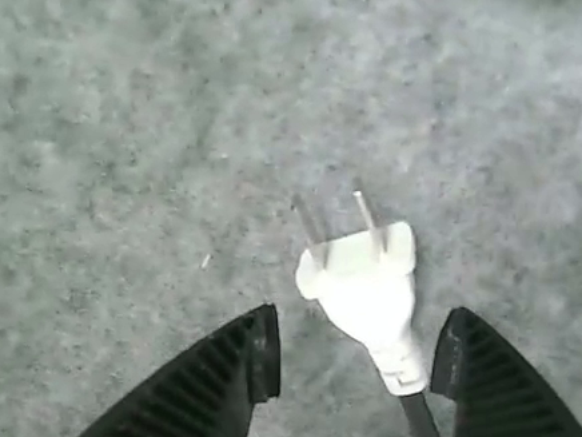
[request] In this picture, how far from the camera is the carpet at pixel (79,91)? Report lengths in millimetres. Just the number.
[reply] 126
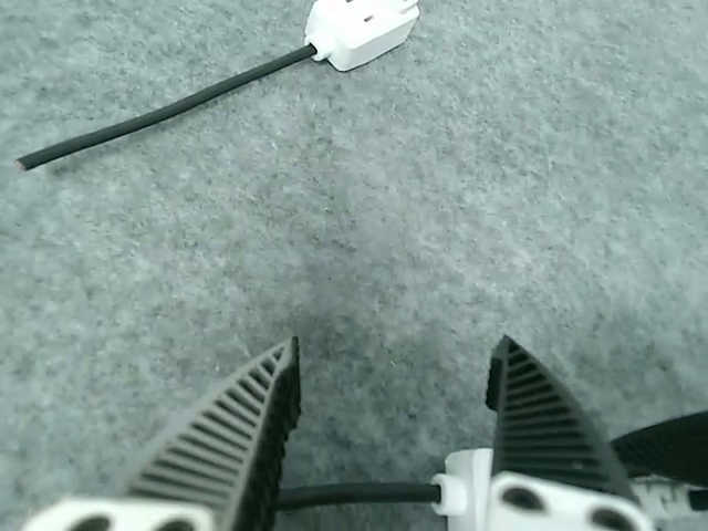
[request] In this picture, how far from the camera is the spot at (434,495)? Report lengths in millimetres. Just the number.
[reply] 154
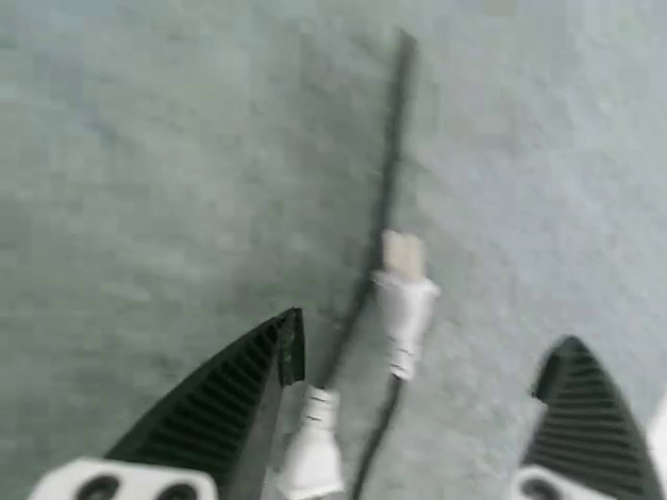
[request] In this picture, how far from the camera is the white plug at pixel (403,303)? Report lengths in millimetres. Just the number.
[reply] 179
